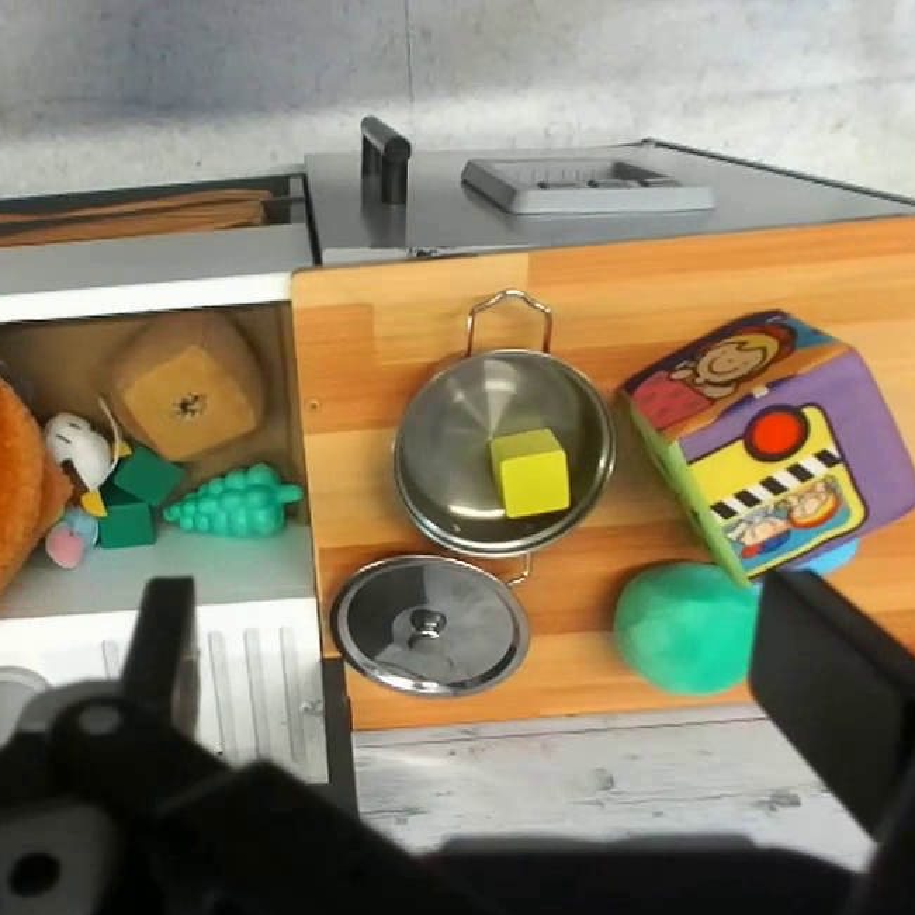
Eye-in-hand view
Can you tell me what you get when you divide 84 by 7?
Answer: Dividing 84 by 7 gives 12.
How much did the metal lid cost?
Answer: I can't tell the lid's price from a photo.
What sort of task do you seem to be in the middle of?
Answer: Moving toy objects around a play kitchen.
Based on this photo, what's the distance between the small steel pan near (454, 422) and the yellow cube near (531, 472)? Roughly is fine.
Answer: 4 cm
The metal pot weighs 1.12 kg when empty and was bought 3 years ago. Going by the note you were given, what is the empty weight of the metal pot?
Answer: 1.12 kg
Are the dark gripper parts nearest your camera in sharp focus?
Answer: No, they're blurry.
